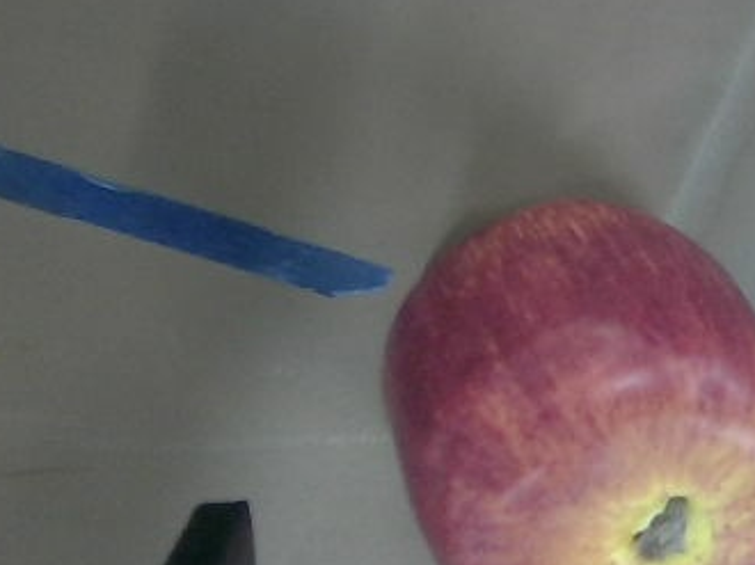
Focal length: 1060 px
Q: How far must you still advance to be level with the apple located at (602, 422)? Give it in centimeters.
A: 1.0 cm
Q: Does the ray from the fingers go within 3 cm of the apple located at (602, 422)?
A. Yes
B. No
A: A
